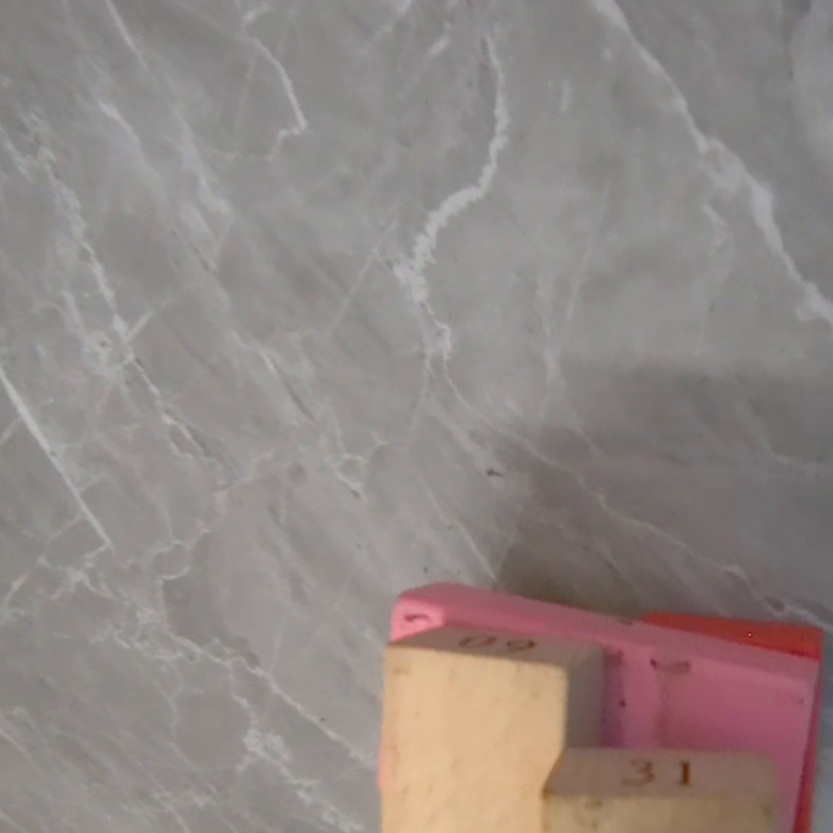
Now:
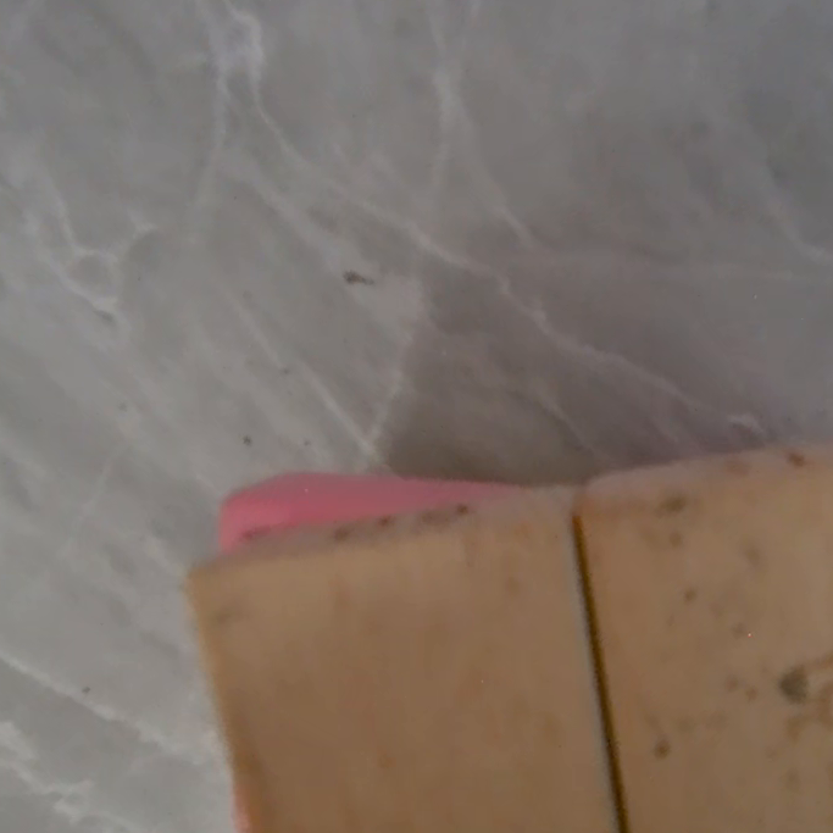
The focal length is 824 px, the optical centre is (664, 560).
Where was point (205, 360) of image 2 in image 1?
[406, 520]
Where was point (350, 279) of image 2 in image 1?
[490, 473]
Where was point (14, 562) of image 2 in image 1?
[293, 637]
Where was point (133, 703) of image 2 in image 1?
[348, 731]
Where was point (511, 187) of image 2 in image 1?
[586, 418]
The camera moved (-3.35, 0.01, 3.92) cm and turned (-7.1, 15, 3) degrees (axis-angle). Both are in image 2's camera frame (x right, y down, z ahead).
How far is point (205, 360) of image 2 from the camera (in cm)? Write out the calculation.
Same point in image 1: (406, 520)
Lens distortion: small, but non-square pixels can throw off triangulation
Depth ~ 9.2 cm
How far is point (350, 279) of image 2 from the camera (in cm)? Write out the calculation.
Same point in image 1: (490, 473)
Lens distortion: small, but non-square pixels can throw off triangulation
Depth ~ 9.0 cm
